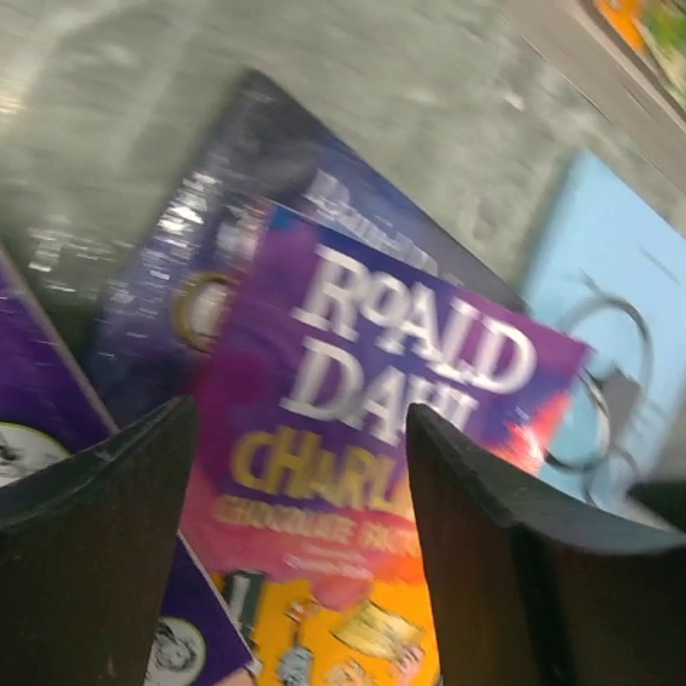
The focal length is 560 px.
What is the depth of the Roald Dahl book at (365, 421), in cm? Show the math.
True size ≈ 14.1 cm
Endpoints: (258, 659), (432, 275)
Size in pixels = √((432 - 258)² + (659 - 275)²) = 422 px
Distance = focal length · true size / size in pixels = 560 · 14.1 / 422 = 18.7 cm
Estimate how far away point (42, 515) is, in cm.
7.3
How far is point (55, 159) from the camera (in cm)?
15.9
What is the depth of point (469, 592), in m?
0.084
